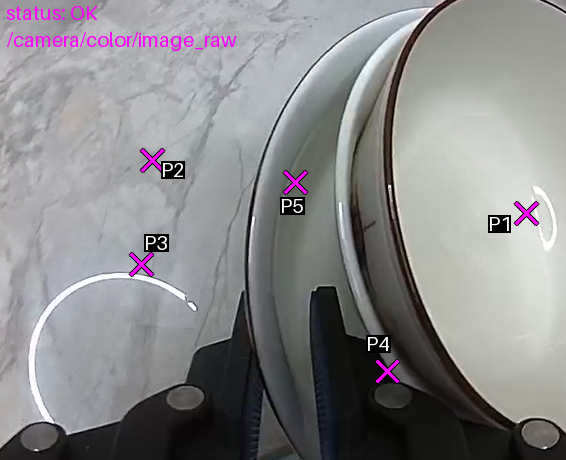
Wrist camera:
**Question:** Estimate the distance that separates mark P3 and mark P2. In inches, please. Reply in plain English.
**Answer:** Straight-line distance, mark P3 to mark P2: 2.1 inches.

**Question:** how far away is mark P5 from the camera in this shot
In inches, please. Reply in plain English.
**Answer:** Along the camera's viewing axis, mark P5 is 4.8 inches out.

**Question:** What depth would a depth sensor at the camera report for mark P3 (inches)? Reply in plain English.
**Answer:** Measured from the camera, mark P3 is 8.8 inches away.

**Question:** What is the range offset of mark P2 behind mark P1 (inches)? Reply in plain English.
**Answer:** In this image, mark P2 is behind mark P1 by roughly 3.6 inches.

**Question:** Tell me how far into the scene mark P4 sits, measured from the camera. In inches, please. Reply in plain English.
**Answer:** Measured from the camera, mark P4 is 3.6 inches away.

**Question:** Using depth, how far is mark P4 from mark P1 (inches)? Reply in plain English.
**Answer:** The distance of mark P4 from mark P1 is about 3.5 inches.

